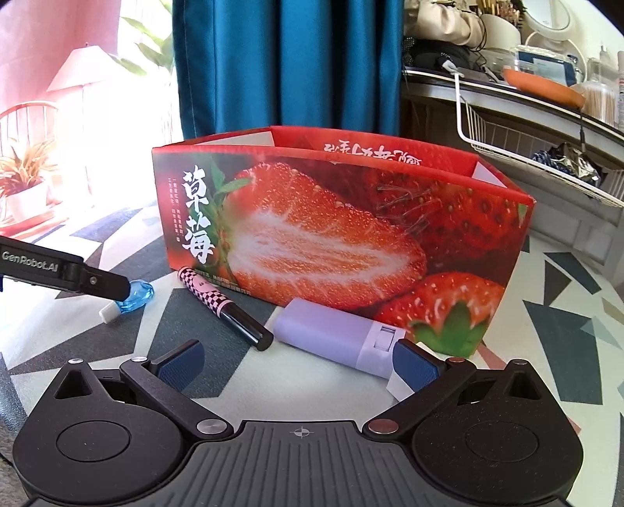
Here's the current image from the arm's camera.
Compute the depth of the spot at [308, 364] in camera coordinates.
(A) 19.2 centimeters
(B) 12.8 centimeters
(A) 19.2 centimeters
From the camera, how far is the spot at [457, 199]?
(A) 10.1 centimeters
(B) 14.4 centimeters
(B) 14.4 centimeters
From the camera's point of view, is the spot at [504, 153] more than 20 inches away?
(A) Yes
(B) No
(B) No
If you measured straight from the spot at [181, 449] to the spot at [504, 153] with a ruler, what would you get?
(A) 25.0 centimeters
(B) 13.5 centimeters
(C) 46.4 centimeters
(C) 46.4 centimeters
